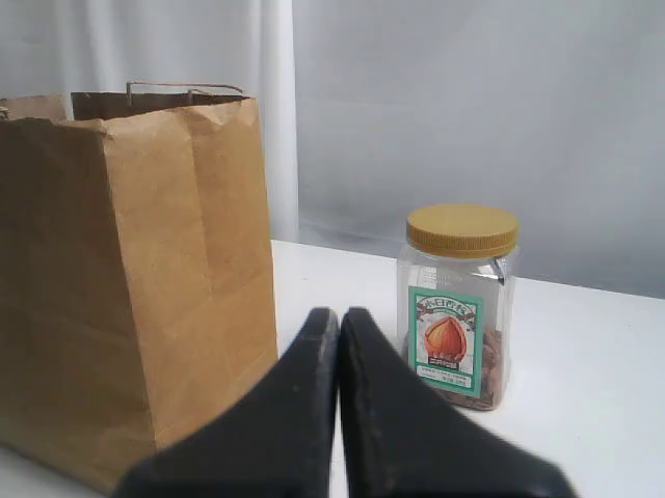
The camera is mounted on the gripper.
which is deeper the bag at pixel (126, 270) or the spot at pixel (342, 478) the spot at pixel (342, 478)
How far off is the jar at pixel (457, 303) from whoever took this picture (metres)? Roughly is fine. 0.42 m
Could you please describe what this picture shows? A dark gripper points toward a white surface holding a brown paper bag on the left and a clear jar with a yellowish-brown lid on the right.
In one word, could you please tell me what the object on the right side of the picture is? Jar
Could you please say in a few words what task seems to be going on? Possibly putting a jar into a bag
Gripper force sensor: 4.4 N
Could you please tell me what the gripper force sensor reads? The gripper force sensor reads 4.4 N.
